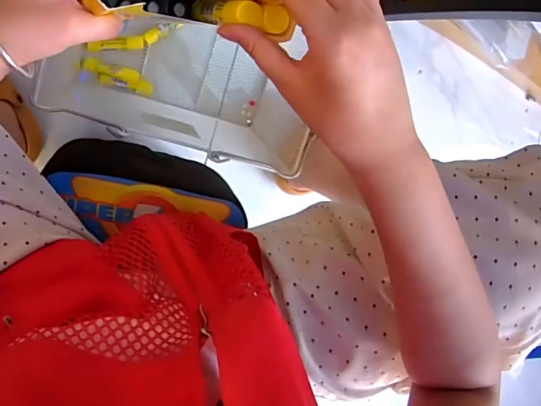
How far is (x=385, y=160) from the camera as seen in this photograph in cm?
25.5

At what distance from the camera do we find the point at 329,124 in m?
0.248

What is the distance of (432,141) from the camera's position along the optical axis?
2.778ft

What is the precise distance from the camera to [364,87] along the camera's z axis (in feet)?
0.759

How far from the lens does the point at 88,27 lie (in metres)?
0.246

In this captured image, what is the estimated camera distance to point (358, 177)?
26.4cm

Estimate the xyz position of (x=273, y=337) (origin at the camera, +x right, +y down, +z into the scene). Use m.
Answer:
(0.004, 0.071, 0.237)

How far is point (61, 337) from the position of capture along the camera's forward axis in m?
0.250

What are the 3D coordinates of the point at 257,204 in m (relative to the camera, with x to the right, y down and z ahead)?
(-0.020, 0.002, 0.679)

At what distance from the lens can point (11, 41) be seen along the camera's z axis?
0.756 ft

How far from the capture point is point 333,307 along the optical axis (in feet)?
1.287
